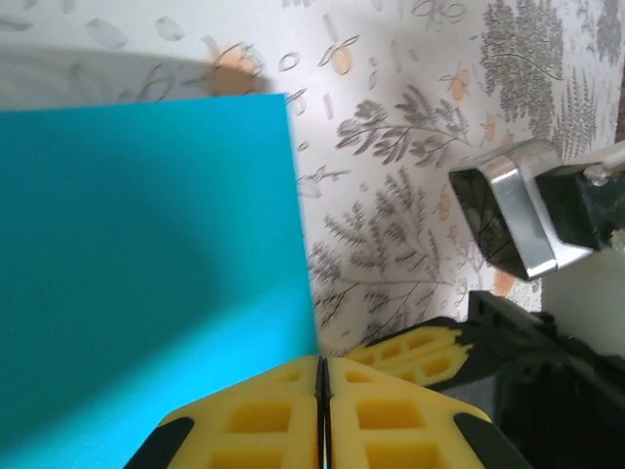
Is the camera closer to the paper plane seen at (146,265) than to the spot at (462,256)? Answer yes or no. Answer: yes
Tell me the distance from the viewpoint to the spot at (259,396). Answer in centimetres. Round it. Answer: 7 cm
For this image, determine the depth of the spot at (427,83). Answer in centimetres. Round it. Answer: 18 cm
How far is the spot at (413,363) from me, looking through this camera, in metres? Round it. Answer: 0.13 m
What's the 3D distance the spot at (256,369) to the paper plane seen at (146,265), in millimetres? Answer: 52 mm
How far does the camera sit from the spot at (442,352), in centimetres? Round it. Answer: 13 cm
